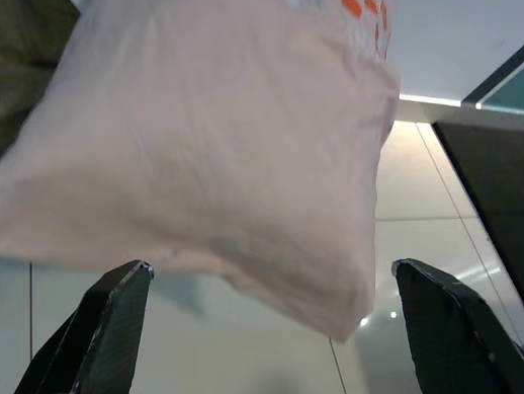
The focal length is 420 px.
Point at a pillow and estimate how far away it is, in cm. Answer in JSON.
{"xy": [212, 142], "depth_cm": 36.4}
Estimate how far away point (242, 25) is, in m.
0.386
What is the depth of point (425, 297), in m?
0.095
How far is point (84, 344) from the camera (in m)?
0.075
